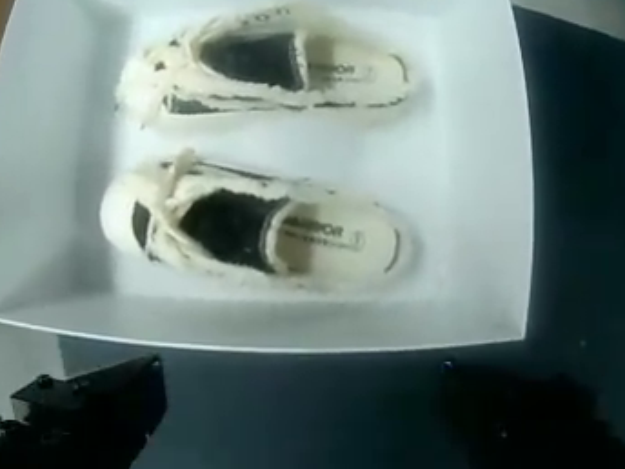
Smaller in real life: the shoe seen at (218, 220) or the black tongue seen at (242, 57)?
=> the black tongue
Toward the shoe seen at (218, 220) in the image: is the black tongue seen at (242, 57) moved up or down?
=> down
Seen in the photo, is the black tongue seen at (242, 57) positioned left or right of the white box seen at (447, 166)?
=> left
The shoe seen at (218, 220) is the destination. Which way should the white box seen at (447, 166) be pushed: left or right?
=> left
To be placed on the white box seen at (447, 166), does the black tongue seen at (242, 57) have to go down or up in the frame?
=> down
